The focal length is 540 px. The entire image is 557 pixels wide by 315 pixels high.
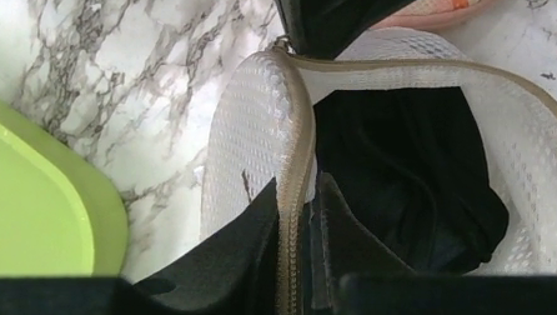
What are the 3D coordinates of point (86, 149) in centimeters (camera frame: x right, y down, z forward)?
(-14.7, -0.7, 43.1)

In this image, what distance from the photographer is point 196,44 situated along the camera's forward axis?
39.5cm

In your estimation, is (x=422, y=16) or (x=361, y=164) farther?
(x=422, y=16)

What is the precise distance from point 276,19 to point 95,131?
167 mm

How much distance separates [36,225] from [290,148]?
373 millimetres

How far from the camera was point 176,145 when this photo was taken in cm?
40.6

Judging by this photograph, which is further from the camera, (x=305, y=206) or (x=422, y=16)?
(x=422, y=16)

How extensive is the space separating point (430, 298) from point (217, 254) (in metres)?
0.060

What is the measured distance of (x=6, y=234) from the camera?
0.457 meters

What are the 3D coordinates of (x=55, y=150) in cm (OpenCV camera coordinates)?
(-15.1, -0.6, 38.3)

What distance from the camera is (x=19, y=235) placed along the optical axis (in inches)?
17.85

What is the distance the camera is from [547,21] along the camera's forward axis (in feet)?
1.045

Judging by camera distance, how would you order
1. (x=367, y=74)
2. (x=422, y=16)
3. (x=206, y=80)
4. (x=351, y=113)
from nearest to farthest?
(x=367, y=74), (x=351, y=113), (x=422, y=16), (x=206, y=80)

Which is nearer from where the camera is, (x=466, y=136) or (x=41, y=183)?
(x=466, y=136)

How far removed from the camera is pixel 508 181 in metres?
0.255

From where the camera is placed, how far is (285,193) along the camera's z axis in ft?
0.395

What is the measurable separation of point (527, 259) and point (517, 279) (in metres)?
0.242

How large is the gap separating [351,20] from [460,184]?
0.114 m

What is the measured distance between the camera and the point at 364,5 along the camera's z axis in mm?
182

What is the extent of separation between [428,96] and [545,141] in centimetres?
5.7

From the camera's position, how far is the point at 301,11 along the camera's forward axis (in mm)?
171

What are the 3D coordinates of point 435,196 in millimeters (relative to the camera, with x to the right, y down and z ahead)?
(75, 19, 255)

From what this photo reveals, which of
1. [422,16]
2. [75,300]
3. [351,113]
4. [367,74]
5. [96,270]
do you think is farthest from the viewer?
[96,270]
